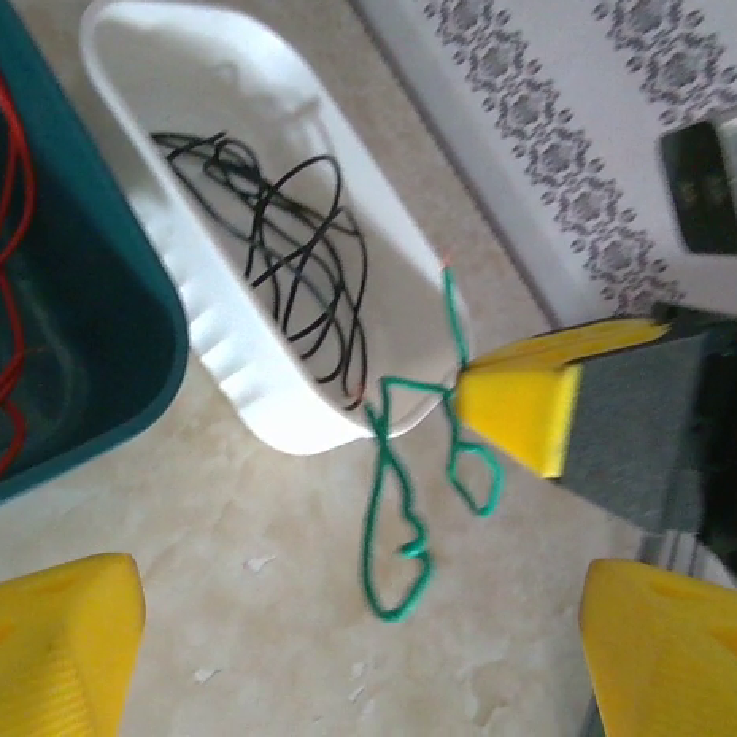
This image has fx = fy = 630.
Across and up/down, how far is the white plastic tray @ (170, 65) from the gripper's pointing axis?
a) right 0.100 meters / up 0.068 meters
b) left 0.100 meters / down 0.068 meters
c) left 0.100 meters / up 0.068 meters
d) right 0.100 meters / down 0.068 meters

c

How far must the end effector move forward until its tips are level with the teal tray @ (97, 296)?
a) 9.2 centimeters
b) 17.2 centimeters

b

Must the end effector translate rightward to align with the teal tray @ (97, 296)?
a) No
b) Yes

a

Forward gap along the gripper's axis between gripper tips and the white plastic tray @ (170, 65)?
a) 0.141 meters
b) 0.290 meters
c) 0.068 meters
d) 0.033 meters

b

